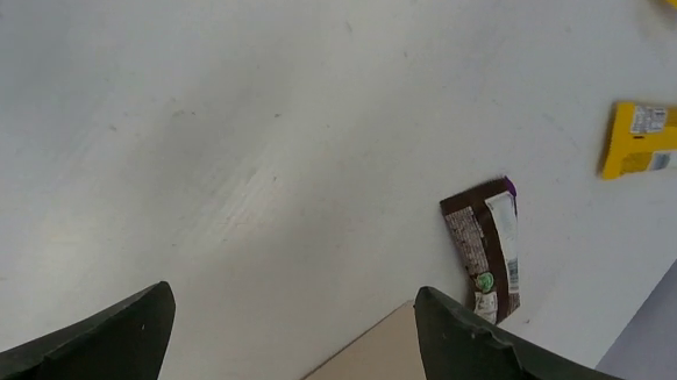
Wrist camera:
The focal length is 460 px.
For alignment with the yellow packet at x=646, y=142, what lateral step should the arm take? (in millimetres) 303 mm to the right
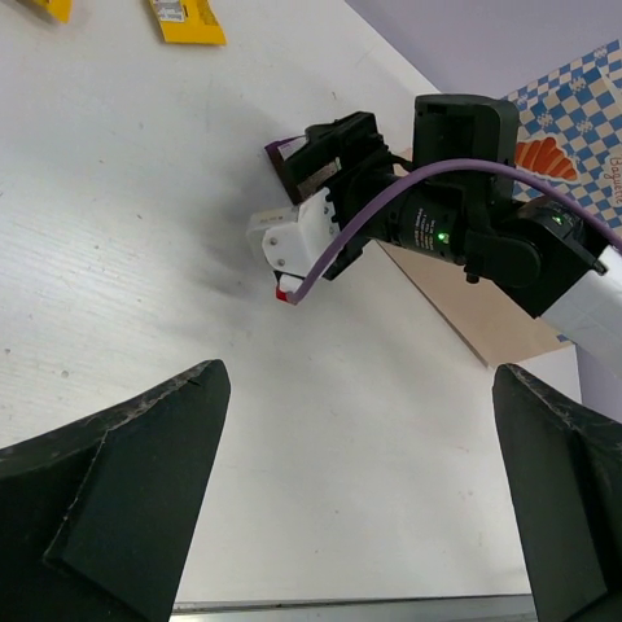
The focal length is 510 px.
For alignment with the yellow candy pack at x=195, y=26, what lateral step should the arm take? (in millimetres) 163 mm to the left
